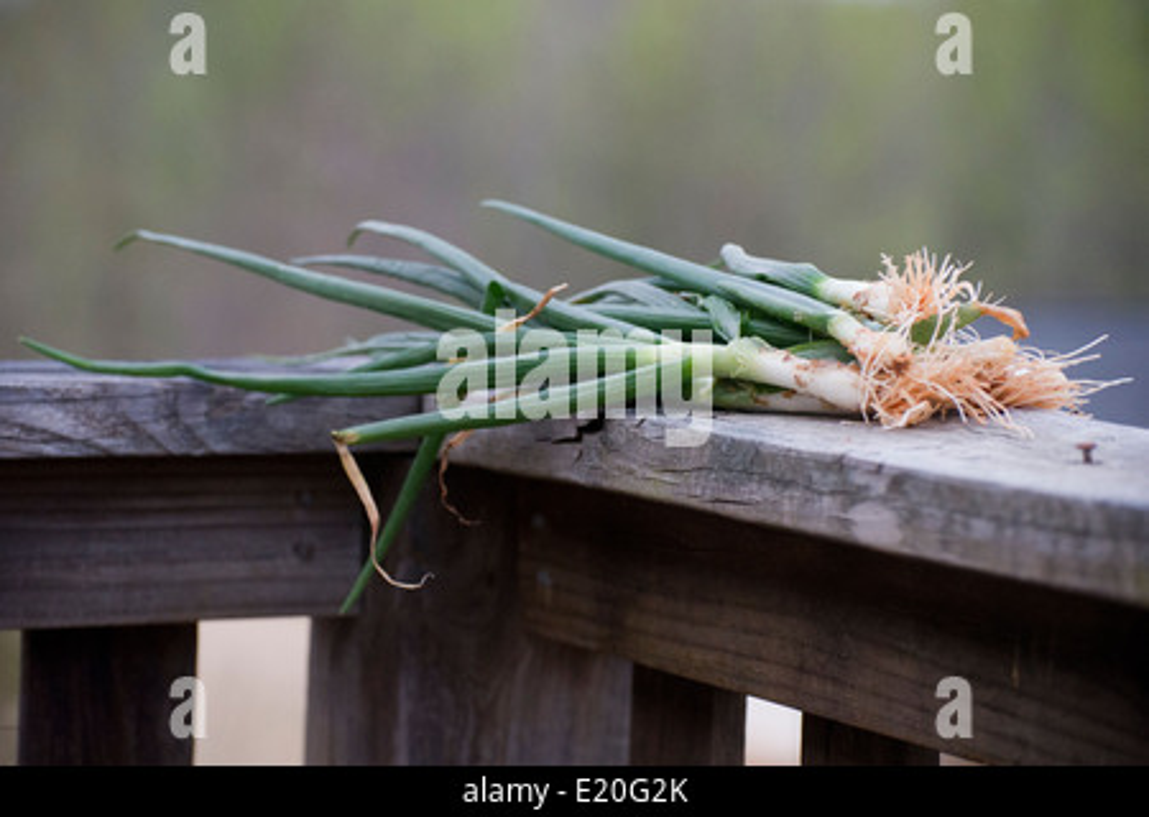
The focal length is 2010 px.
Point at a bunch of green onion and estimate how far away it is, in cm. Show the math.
Pixel: (629, 340)
Edge pixels: (24, 340), (1066, 363)
Span in pixels = sqrt((1066 - 24)**2 + (363 - 340)**2) = 1042 px
Actual span ~ 36.0 cm
Distance from the camera = focal length * actual span / span in pixels = 2010 * 36.0 / 1042 = 69.4 cm
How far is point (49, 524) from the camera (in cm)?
76.6
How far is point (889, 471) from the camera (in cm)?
58.6
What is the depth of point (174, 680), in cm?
80.8
